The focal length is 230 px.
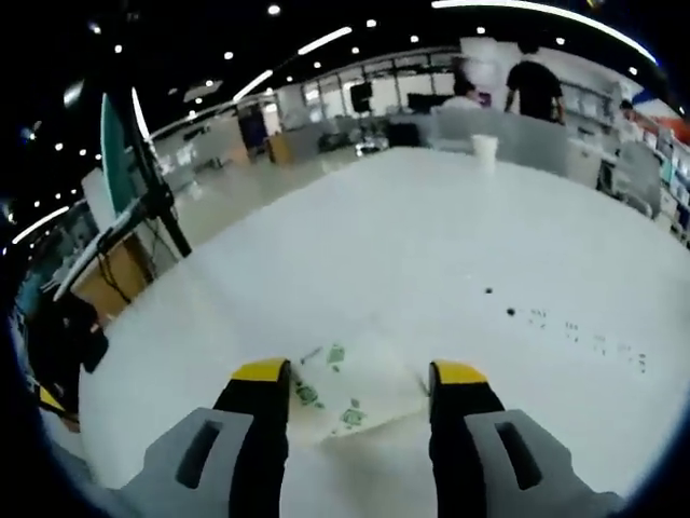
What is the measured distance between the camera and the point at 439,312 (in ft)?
0.646

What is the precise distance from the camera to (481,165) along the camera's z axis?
1.625ft

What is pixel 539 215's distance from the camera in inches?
11.77

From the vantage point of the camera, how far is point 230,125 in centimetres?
431.1

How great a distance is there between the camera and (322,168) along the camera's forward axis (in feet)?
12.683

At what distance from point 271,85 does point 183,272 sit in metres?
5.946

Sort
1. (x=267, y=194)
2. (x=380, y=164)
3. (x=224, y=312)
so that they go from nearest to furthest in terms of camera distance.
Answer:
(x=224, y=312) → (x=380, y=164) → (x=267, y=194)

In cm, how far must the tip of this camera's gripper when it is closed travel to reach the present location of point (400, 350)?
5.5

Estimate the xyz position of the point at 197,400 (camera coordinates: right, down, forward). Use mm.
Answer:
(-149, 130, 145)

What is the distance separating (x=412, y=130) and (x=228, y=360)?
429.8 centimetres

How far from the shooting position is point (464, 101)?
1407 mm

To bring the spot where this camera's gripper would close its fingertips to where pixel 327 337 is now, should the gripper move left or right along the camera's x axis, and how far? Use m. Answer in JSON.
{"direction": "left", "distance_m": 0.038}

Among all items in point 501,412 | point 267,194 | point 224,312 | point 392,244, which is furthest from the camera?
point 267,194

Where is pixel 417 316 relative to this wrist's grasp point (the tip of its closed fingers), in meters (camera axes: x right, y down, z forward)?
(0.044, -0.006, 0.070)

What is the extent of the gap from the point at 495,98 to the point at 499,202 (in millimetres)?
2569

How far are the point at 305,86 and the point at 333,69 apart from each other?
798mm

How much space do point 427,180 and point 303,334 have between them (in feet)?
1.367

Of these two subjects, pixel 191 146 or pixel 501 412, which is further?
pixel 191 146

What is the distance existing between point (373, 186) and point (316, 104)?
214.26 inches

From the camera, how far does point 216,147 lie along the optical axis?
173.03 inches

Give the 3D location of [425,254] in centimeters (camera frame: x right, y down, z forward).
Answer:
(8.3, -0.9, 26.7)

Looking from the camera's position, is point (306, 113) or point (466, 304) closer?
point (466, 304)

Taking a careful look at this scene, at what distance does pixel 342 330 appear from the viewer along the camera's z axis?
0.199 m

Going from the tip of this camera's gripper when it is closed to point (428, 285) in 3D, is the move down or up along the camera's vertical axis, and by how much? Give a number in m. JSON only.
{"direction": "up", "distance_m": 0.031}

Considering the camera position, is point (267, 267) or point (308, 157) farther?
point (308, 157)

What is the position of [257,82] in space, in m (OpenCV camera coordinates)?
(-2.401, -4.317, 3.838)

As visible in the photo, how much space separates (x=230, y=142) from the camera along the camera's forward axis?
4514 mm
